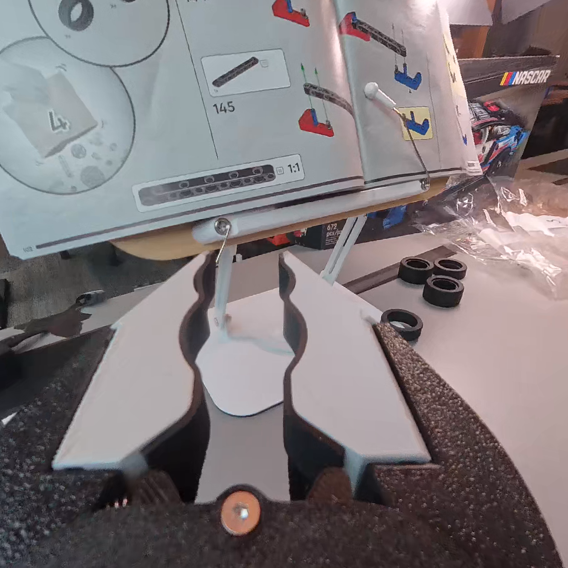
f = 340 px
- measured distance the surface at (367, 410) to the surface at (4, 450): 0.071 m
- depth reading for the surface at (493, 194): 0.608 m
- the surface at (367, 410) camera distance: 0.073 m
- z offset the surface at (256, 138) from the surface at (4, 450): 0.168 m
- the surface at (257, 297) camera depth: 0.445 m
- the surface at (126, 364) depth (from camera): 0.079 m
